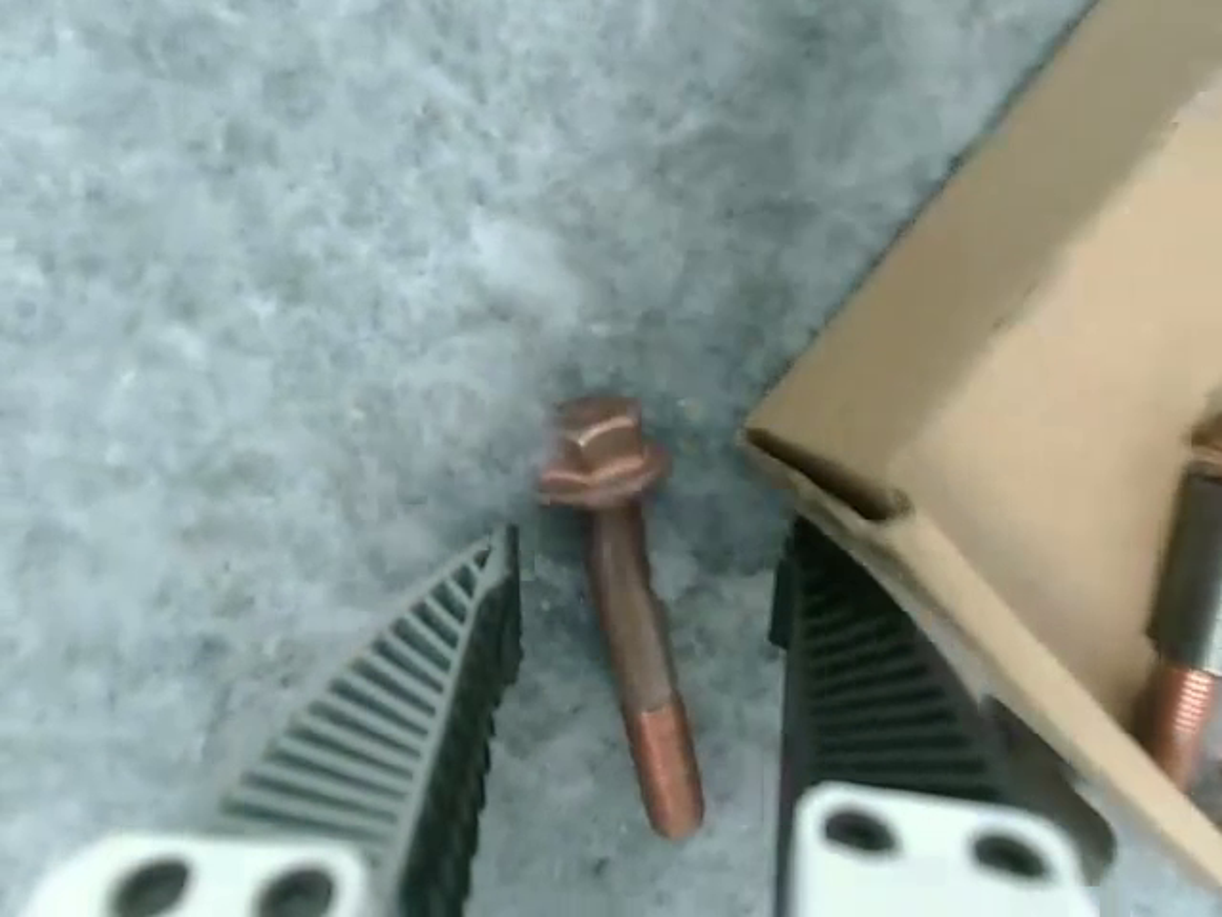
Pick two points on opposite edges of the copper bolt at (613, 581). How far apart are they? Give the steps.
Real span ~ 5.9 cm
Endpoints: (592, 397), (636, 775)
Span in pixels = sqrt((636 - 592)**2 + (775 - 397)**2) = 381 px
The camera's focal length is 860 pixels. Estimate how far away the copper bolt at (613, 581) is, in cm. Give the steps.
Distance = focal length * real span / span in pixels = 860 * 5.9 / 381 = 13.3 cm
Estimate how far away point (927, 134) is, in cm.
13.0
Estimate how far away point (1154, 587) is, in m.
0.151
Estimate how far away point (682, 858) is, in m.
0.141
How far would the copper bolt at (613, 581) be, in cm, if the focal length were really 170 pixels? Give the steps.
Distance = focal length * real span / span in pixels = 170 * 5.9 / 381 = 2.6 cm
